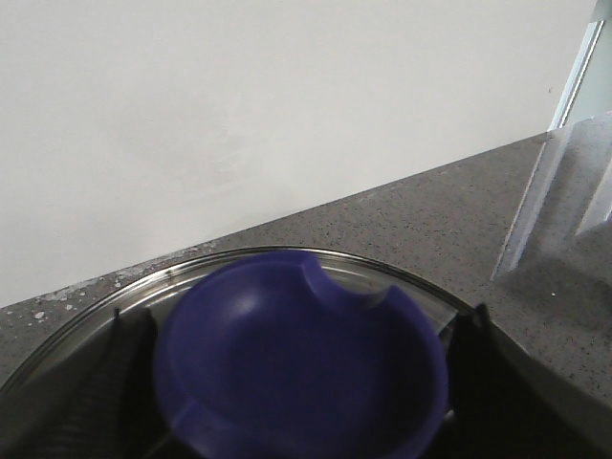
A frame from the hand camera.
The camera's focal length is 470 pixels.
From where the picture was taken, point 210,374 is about 99 mm away.
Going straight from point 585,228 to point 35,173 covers 494 mm.
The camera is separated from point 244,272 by 118 mm.
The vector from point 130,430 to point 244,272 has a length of 44 mm.
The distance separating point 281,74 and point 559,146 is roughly 428 mm.
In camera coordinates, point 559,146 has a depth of 622 mm.
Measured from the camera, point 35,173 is 317 mm away.
